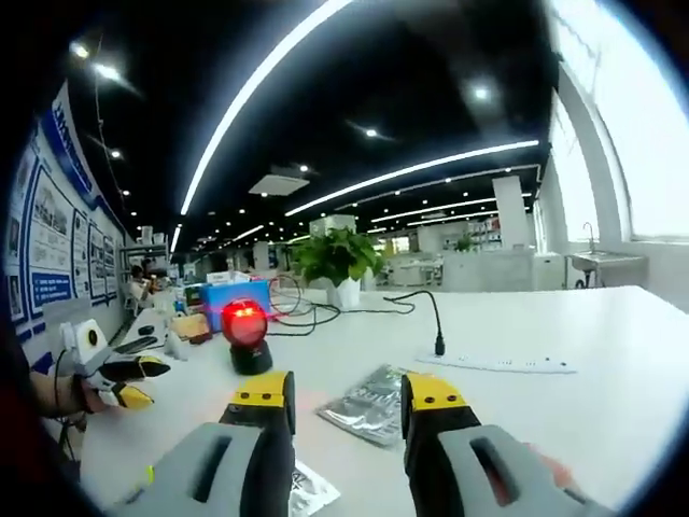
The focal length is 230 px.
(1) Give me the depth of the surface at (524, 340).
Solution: 0.343 meters
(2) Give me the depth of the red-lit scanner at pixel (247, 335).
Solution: 0.355 meters
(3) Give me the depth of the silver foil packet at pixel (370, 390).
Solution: 0.288 meters
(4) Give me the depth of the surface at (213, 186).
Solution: 3.822 meters
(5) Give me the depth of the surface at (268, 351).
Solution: 0.389 meters
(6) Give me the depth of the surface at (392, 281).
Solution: 4.546 meters
